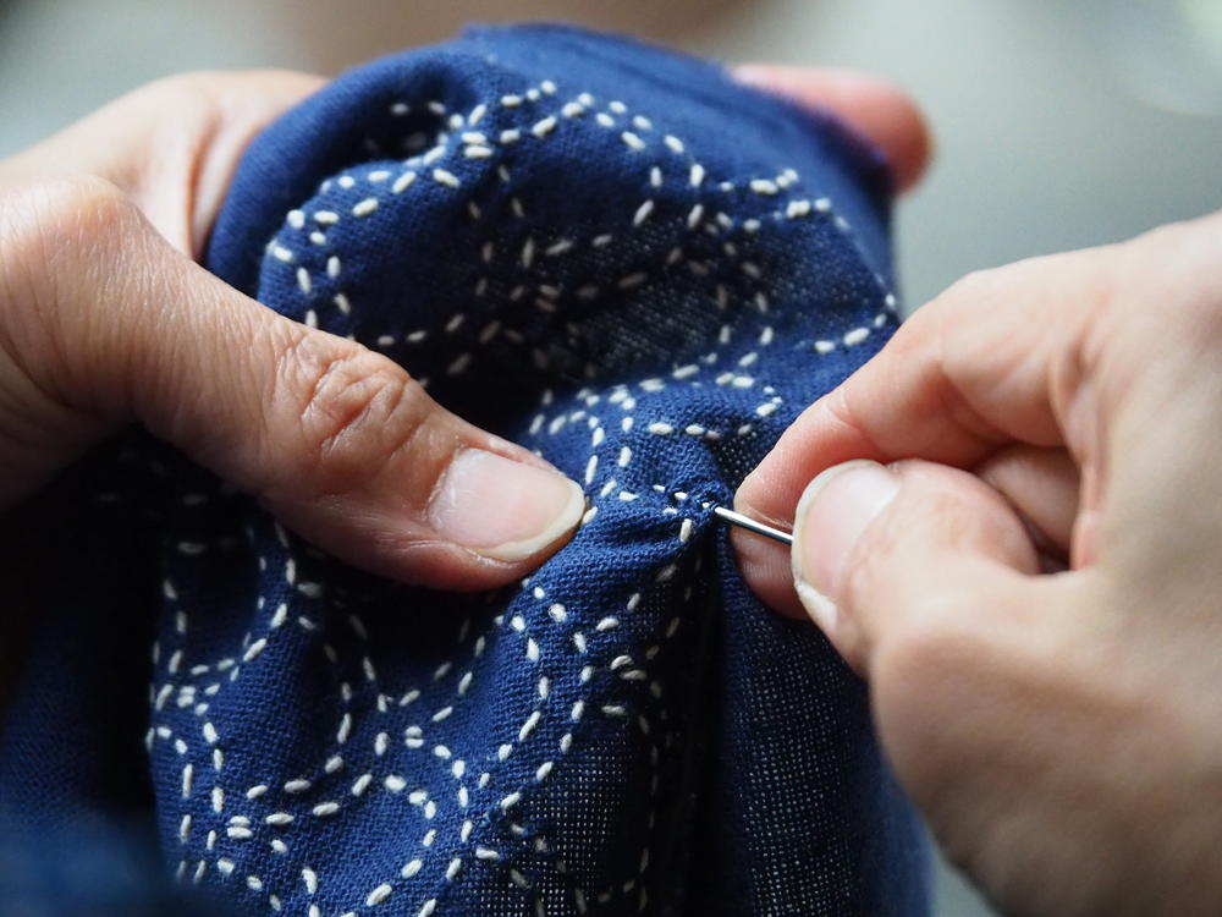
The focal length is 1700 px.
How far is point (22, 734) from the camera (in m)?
0.241
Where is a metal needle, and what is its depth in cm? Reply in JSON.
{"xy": [752, 525], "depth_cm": 21.8}
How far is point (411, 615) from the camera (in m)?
0.239
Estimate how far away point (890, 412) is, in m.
0.208
